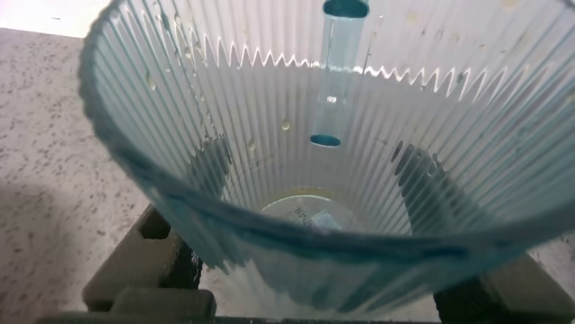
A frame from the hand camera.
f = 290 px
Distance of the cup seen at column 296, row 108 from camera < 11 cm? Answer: Nope
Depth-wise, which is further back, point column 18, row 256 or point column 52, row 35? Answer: point column 52, row 35
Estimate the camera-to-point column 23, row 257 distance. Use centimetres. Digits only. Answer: 16.9
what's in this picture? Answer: a close-up of a clear, bluish ribbed cup held between dark gripper fingers over a speckled grey surface.
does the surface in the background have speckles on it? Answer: yes, it's grey with lots of little speckles.
